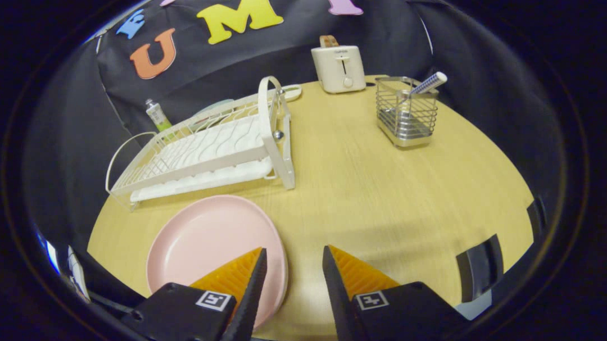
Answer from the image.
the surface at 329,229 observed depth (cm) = 17.8
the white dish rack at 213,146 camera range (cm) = 35.1
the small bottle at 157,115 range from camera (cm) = 46.2
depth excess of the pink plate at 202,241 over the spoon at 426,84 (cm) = 4.0
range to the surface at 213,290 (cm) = 6.8
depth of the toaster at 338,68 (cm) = 39.4
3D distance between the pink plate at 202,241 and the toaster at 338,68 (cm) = 51.1
